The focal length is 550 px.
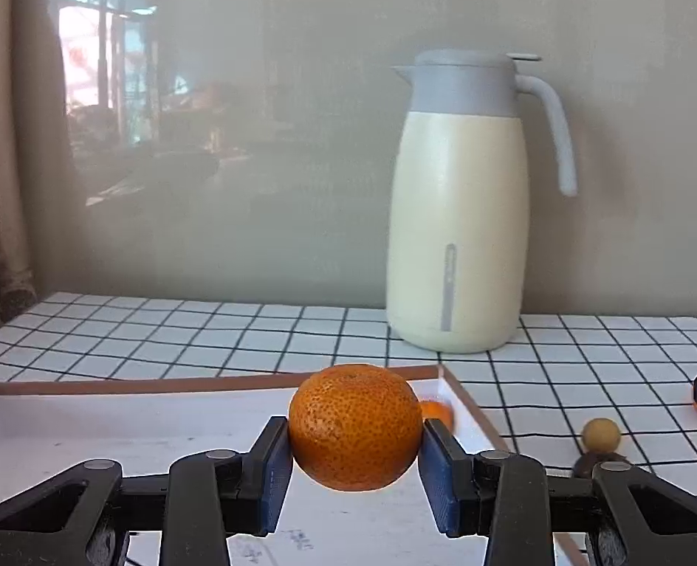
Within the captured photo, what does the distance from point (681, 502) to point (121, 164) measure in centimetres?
68.3

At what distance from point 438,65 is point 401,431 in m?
0.395

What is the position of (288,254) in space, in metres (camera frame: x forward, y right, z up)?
(0.650, -0.071, 0.034)

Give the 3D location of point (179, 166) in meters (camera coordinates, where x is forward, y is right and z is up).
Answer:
(0.634, -0.202, 0.140)

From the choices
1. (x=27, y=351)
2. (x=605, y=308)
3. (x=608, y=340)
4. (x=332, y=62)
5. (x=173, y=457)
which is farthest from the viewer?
(x=605, y=308)

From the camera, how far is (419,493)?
1.048 ft

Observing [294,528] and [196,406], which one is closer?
[294,528]

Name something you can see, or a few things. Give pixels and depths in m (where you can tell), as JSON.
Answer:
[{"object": "orange", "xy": [355, 426], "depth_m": 0.133}, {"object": "small kumquat", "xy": [438, 415]}, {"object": "white tray", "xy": [121, 430], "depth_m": 0.357}]

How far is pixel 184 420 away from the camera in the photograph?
1.192 feet

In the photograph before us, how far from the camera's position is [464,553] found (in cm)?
27.0

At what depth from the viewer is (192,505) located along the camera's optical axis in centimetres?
8.0

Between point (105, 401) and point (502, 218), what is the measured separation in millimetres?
357

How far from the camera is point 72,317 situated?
1.893ft

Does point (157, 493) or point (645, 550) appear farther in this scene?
point (157, 493)

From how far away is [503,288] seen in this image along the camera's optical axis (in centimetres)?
49.8

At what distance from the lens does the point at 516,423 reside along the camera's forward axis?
397mm

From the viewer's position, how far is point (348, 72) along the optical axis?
582 millimetres

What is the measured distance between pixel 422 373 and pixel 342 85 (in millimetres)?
351
